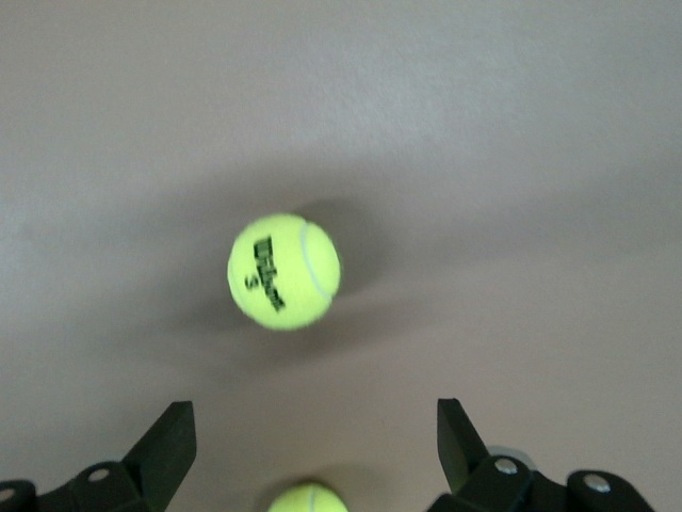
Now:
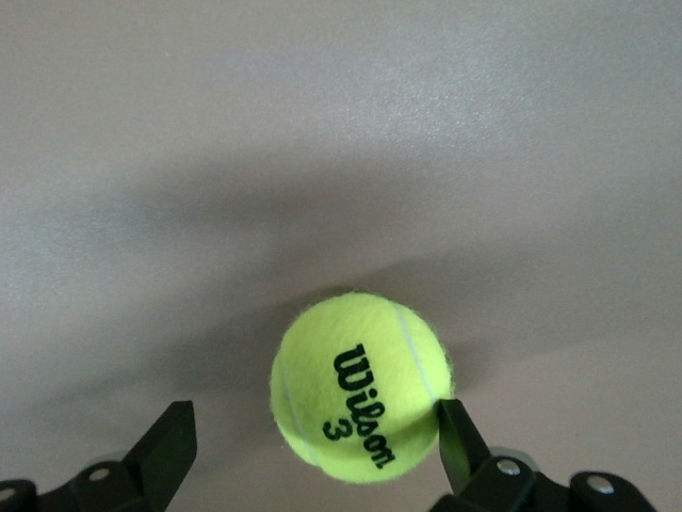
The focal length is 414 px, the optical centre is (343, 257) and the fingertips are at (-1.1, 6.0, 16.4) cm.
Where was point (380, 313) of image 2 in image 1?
[289, 222]
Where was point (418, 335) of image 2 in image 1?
[311, 237]
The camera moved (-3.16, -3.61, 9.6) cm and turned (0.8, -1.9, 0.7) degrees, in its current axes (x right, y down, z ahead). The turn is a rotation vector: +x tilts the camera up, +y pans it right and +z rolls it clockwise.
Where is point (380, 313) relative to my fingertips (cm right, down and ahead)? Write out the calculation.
In image 1: (289, 222)
Lens distortion: small
With the camera's turn undone = (289, 222) rotated by (-0.8, 1.9, -0.7) degrees = (303, 229)
Disparity in y = 229 − 313 = -84 px
Pixels from centre = 229 − 257 = -28 px
Depth = (focal length × move down − pixels from centre × move ahead) ÷ disparity = (414 × (-3.61) − (-28) × 9.6) ÷ (-84) = (-1494.54 − (-268.8)) ÷ (-84) = -1225.74 ÷ (-84) = 14.6 cm
Right of the camera = (x − centre x) × depth ÷ focal length = (380 − 343) × 14.6 ÷ 414 = 1.3 cm
Down from the camera = (y − centre y) × depth ÷ focal length = (313 − 257) × 14.6 ÷ 414 = 2.0 cm
From the fingertips = (right, down, depth) − fingertips = (1.3, 2.0, 14.6) − (-1.1, 6.0, 16.4) = (2.4, -4.0, -1.8) cm
If I closed now, would that point be between the fingertips? no
